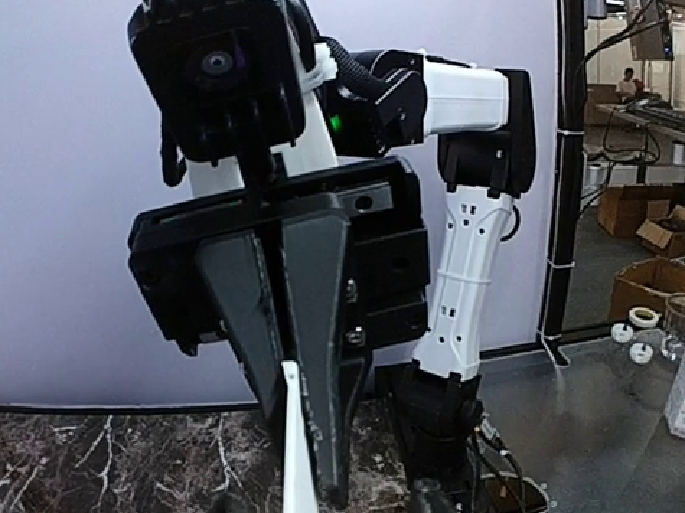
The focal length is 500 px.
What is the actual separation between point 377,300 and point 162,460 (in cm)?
53.6

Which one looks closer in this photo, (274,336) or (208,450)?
(274,336)

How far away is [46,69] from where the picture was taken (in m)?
0.55

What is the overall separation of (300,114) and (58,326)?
728 mm

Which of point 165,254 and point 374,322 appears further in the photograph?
point 374,322

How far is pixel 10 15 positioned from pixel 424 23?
560 millimetres

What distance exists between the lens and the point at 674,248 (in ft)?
8.76

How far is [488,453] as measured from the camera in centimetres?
57.1

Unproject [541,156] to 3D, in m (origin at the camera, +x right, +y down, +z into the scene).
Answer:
(0.289, -0.143, 0.669)

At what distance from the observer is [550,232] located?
0.72 metres

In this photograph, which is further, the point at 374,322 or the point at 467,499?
the point at 467,499

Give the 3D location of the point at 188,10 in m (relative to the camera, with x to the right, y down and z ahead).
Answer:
(-0.033, -0.053, 0.095)

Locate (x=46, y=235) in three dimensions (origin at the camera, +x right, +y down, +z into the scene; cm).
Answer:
(-43.2, -2.8, 63.6)

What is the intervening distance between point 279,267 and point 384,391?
1.903 ft

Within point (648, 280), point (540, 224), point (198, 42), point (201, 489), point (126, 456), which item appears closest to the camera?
point (198, 42)

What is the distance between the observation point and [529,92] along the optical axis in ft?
1.42

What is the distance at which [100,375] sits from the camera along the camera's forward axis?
73.0cm

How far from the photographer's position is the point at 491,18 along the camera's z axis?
0.58 meters

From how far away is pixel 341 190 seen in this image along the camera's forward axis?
164mm

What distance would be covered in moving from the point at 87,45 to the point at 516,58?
0.57m

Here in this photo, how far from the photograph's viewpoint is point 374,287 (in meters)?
0.18

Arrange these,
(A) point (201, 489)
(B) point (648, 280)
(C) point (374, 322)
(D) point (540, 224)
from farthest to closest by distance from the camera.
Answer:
(B) point (648, 280), (D) point (540, 224), (A) point (201, 489), (C) point (374, 322)

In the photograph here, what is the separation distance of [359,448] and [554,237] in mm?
422
